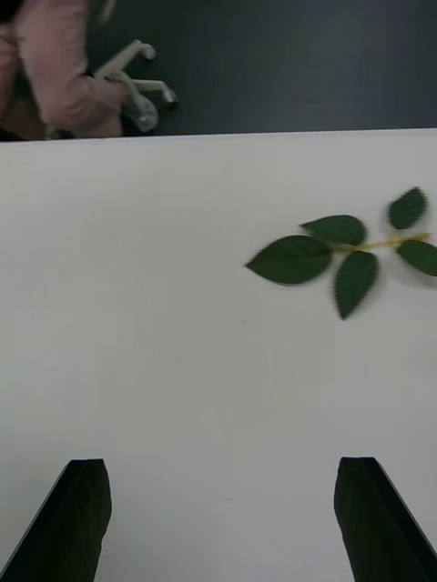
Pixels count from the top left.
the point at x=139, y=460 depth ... 297 millimeters.
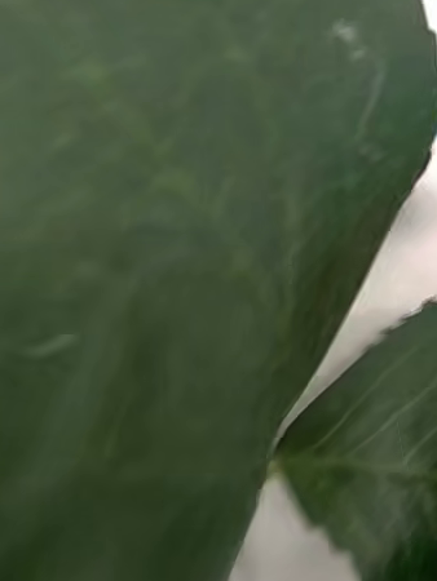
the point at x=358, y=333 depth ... 130 millimeters.
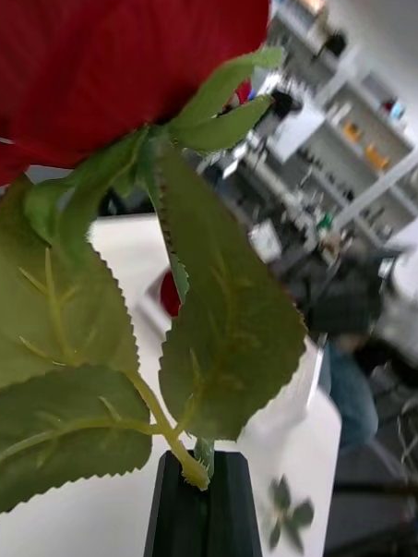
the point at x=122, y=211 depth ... 2162 millimeters.
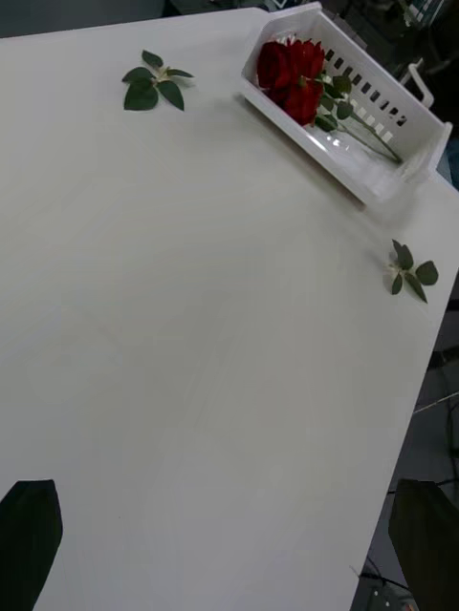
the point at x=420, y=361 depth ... 548 millimeters.
